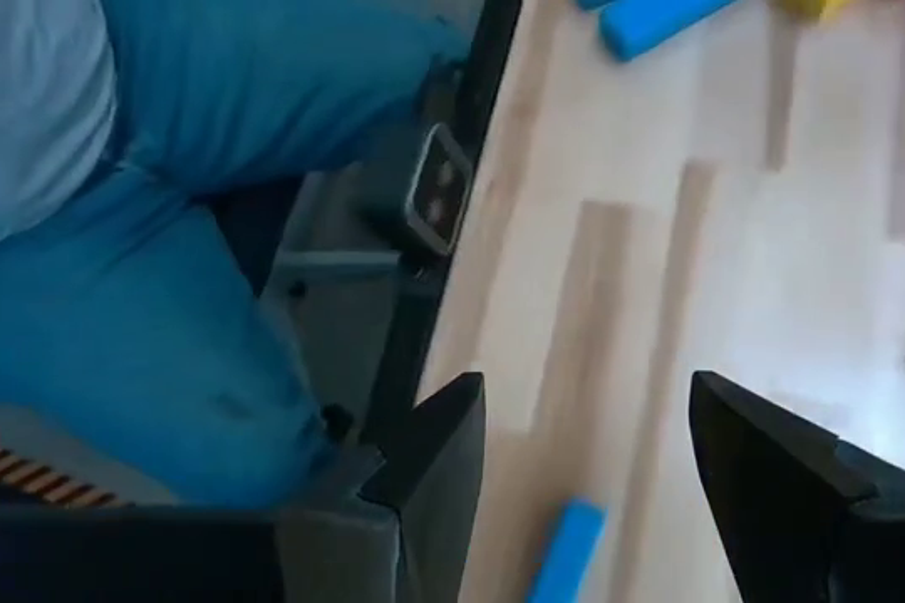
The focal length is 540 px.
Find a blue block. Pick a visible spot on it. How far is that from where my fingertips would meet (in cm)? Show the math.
Where the fingertips would meet: pixel (584, 398), depth ≈ 10.9 cm
Blue block: pixel (565, 553), depth ≈ 18.9 cm
Forward = object depth - fingertip depth = 18.9 - 10.9 = 8.0 cm
Right of the fingertips ≈ 0.1 cm
Down from the fingertips ≈ 6.8 cm
Total distance = sqrt(forward^2 + right^2 + down^2) = sqrt(8.0^2 + 0.1^2 + 6.8^2) = 10.5 cm
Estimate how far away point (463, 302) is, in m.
0.250
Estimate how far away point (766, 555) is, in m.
0.077
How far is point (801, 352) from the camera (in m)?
0.218
